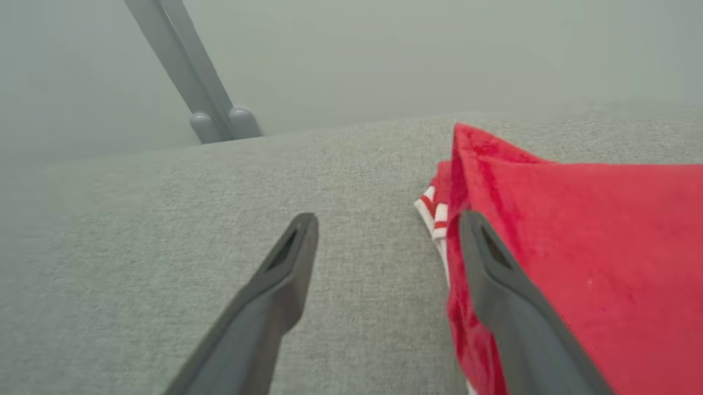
[INFO] measured depth of the garment located at x=638, y=283: 11 cm
[INFO] extra camera distance the point at x=250, y=90 compared to the point at x=396, y=9: 10 cm
[INFO] the point at x=418, y=170 depth: 22 cm
[INFO] the point at x=61, y=56 vs the point at x=263, y=315 nearer: the point at x=263, y=315
[INFO] more remote of the point at x=97, y=372 and the point at x=260, y=220: the point at x=260, y=220
[INFO] point-to-point distance the garment located at x=638, y=283–the point at x=396, y=9: 46 cm
[INFO] estimated 3D distance, the point at x=97, y=372 to the point at x=418, y=170: 18 cm
